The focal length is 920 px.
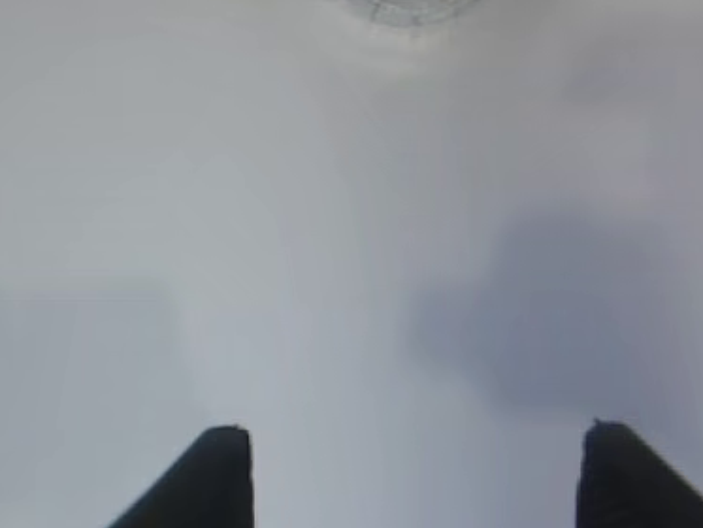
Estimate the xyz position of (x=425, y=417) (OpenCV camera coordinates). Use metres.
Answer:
(0.023, 0.048, 0.289)

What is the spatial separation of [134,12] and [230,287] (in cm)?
10.6

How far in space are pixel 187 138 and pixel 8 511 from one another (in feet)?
0.422

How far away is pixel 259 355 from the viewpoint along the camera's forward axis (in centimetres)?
29.5

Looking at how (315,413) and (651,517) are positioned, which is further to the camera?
(315,413)

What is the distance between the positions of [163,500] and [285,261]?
20.7 centimetres

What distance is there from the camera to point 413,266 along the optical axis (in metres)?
0.302

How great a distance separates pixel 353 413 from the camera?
0.951ft

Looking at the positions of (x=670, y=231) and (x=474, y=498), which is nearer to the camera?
(x=474, y=498)

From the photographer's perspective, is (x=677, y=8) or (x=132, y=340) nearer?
(x=132, y=340)

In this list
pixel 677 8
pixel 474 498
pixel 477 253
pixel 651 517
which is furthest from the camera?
pixel 677 8

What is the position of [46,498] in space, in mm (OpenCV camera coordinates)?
(-91, 70, 285)

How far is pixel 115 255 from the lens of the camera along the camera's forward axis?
11.99 inches

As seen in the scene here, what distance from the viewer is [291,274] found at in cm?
30.2

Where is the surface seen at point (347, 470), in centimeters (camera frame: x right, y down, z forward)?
(-0.1, 6.3, 28.5)

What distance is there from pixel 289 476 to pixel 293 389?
26mm

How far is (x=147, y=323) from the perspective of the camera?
0.979 feet

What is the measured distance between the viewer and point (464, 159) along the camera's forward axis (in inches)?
12.28

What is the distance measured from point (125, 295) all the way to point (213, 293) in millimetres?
28

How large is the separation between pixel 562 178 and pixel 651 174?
30 millimetres

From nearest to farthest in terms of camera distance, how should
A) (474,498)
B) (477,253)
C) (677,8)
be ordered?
(474,498), (477,253), (677,8)

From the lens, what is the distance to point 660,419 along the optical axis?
0.945 ft

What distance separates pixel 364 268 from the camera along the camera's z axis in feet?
0.992
